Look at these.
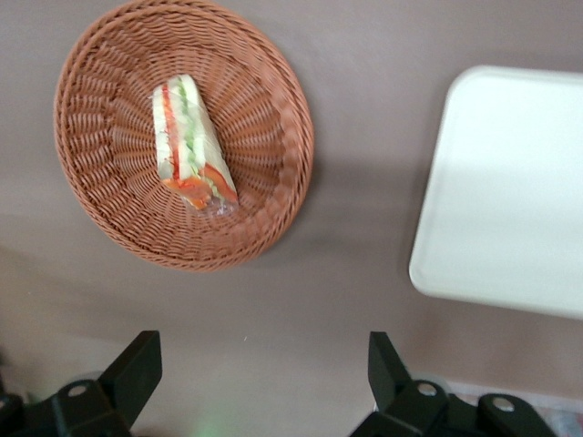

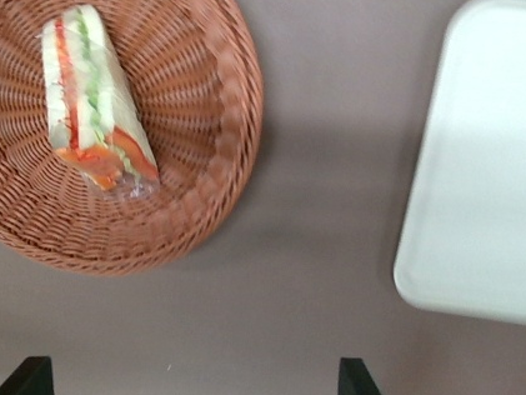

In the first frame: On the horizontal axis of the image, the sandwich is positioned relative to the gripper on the left.
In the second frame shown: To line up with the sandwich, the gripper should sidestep left.
